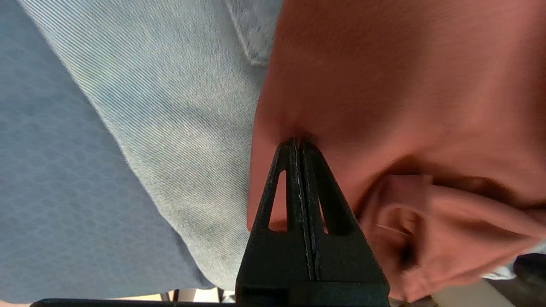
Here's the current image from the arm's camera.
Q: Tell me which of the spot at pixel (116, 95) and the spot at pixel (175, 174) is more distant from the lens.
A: spot at pixel (175, 174)
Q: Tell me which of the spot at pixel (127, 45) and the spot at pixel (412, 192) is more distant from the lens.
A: spot at pixel (412, 192)
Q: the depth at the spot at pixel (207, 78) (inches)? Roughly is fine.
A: 6
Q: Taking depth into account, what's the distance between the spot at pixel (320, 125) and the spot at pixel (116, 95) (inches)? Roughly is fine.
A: 4
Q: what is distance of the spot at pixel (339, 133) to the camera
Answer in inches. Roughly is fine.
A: 5
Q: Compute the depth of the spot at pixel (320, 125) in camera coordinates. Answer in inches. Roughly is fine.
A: 5
